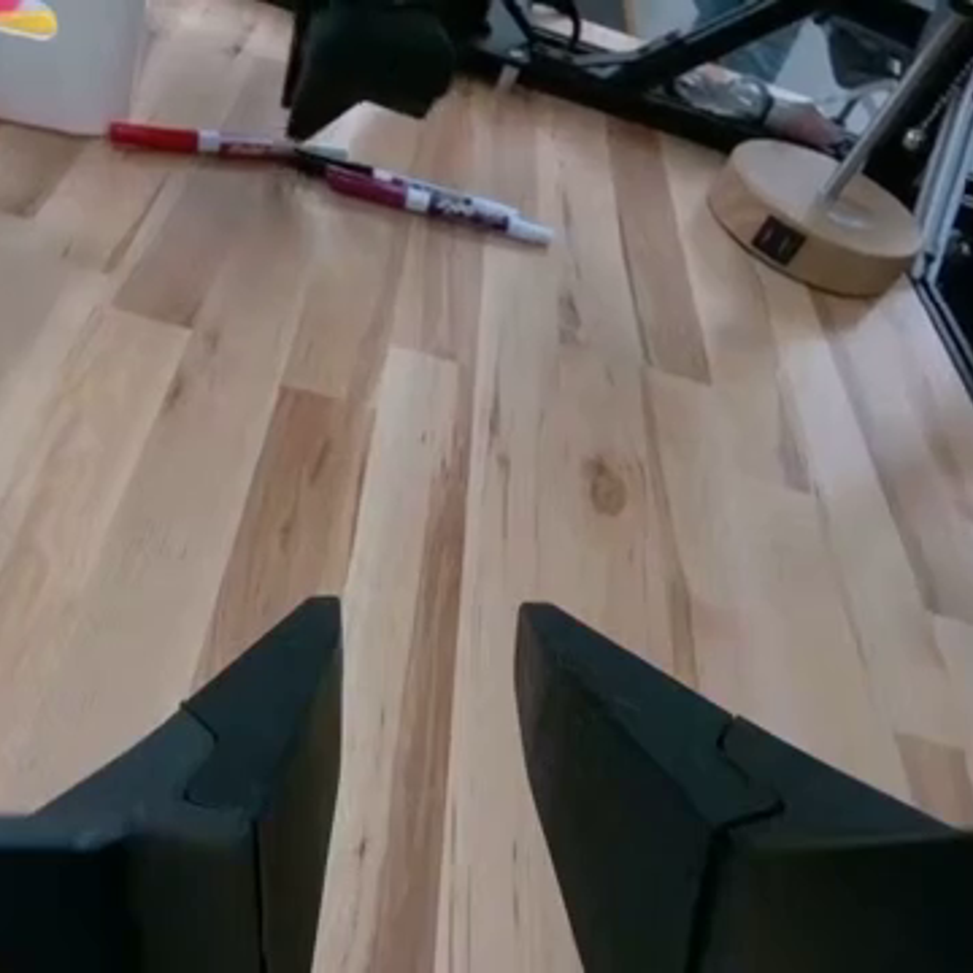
hand lined up w/ the red marker at [404, 198] to within 0.02 m? Reply YES or NO.
NO.

The red marker at [404, 198]: still ahead of the fingertips after they advance 0.6 m in the direction they face? Reply YES or NO.
NO.

